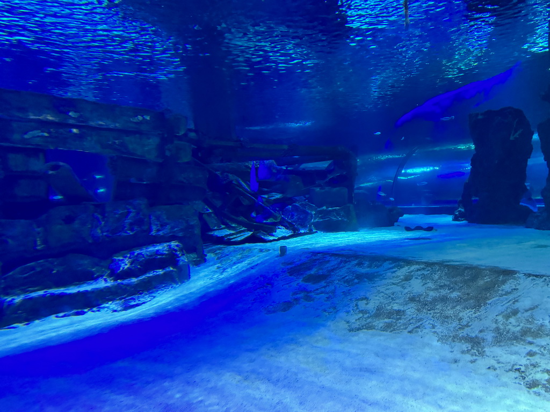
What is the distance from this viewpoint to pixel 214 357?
131 inches

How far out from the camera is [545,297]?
3.06 m

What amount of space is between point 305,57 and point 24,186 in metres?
9.31

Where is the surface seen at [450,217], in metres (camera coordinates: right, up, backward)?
(10.02, -0.66, -17.08)

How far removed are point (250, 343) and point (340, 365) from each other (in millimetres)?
1176

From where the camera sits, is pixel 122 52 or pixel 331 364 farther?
pixel 122 52

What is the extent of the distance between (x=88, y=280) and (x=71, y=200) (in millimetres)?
1948

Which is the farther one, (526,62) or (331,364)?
(526,62)

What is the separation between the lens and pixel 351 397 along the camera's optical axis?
96.7 inches

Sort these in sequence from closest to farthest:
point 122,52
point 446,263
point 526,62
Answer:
1. point 446,263
2. point 122,52
3. point 526,62

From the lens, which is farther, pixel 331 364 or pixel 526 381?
pixel 331 364

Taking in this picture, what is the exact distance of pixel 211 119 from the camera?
1855cm

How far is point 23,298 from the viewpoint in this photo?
5.32 m

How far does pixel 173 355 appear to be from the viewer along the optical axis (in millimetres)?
3439

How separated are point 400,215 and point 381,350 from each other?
39.4 feet

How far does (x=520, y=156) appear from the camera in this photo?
11172mm

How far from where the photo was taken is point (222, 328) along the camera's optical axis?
4.16 metres

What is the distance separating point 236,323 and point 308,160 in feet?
38.0

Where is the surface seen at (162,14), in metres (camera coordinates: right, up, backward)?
(-3.00, 5.12, -7.96)

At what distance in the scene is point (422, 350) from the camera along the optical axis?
302cm

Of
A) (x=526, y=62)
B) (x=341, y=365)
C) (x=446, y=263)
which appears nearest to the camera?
(x=341, y=365)

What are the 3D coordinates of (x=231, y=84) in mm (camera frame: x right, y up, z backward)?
(-1863, 5242, -12875)

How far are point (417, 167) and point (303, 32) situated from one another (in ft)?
85.2
